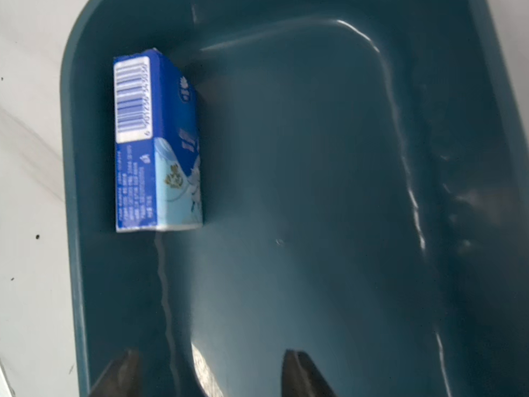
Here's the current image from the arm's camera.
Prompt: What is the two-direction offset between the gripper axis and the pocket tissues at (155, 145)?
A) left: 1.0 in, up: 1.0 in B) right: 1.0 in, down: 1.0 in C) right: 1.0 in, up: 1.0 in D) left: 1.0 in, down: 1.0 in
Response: A

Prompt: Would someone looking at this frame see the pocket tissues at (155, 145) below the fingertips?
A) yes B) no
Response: B

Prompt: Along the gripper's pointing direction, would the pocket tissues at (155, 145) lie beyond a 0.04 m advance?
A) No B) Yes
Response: B

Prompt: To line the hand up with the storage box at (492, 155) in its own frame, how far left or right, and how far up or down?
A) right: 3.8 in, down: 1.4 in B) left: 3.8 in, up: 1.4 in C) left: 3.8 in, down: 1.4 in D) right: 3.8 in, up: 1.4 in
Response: D

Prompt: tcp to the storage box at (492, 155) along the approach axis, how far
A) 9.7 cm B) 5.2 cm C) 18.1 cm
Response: B

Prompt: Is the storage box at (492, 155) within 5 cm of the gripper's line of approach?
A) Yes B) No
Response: B

